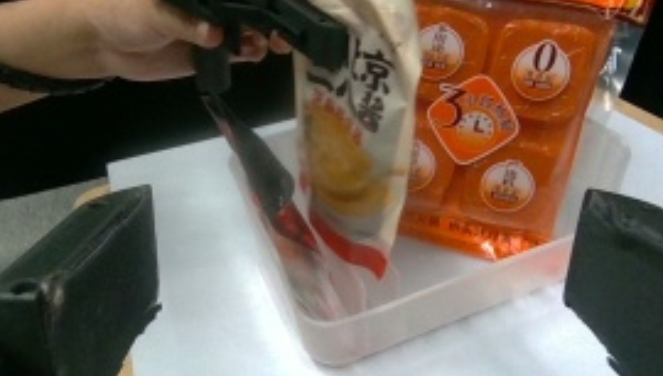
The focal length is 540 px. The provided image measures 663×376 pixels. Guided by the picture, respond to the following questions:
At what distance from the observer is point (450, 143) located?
0.38 m

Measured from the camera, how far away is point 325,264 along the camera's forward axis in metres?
0.31

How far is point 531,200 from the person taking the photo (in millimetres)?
376

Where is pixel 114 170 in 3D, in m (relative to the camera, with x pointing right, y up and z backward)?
(-0.220, 0.017, -0.532)

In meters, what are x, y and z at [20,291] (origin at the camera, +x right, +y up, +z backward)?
(-0.036, -0.012, -0.060)

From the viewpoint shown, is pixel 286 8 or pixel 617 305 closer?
pixel 617 305

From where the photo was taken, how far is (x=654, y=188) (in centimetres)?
45.0

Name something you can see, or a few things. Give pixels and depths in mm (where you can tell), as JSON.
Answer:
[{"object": "pouch", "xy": [354, 131], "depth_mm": 254}, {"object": "clear plastic tub", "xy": [428, 305]}, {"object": "tall orange snack pack", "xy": [502, 57], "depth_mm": 357}]

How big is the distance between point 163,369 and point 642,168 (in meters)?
0.42

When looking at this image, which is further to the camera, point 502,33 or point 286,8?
point 502,33

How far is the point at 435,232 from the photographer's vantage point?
0.40m

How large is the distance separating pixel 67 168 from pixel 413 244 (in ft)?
4.37

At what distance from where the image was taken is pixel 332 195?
0.28m

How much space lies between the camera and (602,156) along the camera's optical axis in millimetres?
358

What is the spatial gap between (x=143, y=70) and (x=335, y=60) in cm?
16.1

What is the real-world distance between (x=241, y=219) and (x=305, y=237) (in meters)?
0.16

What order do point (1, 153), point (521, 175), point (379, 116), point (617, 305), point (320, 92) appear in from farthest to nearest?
1. point (1, 153)
2. point (521, 175)
3. point (320, 92)
4. point (379, 116)
5. point (617, 305)

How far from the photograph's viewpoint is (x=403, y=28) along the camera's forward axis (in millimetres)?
206
